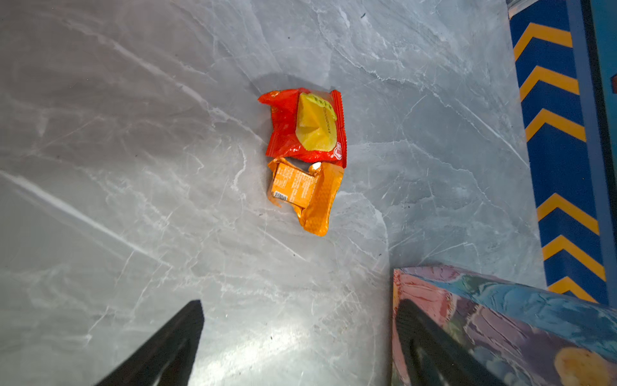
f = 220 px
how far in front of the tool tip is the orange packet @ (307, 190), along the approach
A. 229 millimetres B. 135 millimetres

B

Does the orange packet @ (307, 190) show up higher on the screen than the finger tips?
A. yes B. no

A

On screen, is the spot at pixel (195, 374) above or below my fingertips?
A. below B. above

A

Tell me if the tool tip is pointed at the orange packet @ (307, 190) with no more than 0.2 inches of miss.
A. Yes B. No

B

